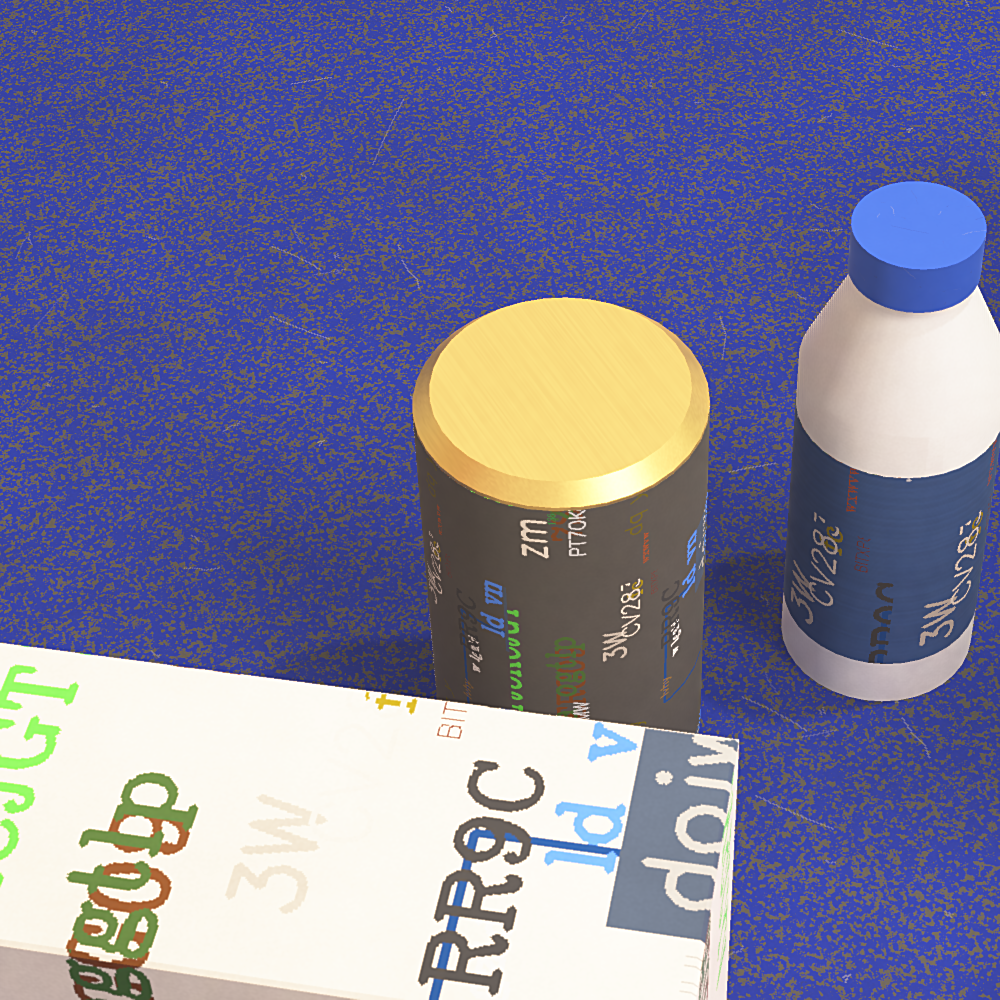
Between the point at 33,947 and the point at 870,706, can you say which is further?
the point at 870,706

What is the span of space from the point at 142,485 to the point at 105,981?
0.308 meters

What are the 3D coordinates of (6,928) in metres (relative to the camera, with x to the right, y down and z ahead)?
(-0.082, 0.071, 0.432)

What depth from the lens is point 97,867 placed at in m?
0.440

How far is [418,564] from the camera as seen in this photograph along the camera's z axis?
2.304 feet

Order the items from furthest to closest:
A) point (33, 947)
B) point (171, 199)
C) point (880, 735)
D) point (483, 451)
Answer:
point (171, 199) > point (880, 735) > point (483, 451) > point (33, 947)

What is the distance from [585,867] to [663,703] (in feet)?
0.597

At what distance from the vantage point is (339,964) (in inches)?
16.72

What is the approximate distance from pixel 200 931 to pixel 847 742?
0.867 ft

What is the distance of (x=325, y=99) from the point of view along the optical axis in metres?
0.843

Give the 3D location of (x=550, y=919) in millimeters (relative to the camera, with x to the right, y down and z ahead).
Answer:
(8, 69, 429)

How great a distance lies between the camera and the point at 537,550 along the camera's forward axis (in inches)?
22.20

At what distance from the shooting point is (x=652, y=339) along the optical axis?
0.582 metres

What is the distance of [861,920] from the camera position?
2.031 ft

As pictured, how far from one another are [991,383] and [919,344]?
0.079 feet

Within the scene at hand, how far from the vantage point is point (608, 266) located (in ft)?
2.566

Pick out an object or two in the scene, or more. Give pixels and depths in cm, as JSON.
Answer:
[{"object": "bottle", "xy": [894, 452], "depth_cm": 59.8}]

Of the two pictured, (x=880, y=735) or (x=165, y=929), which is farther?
(x=880, y=735)
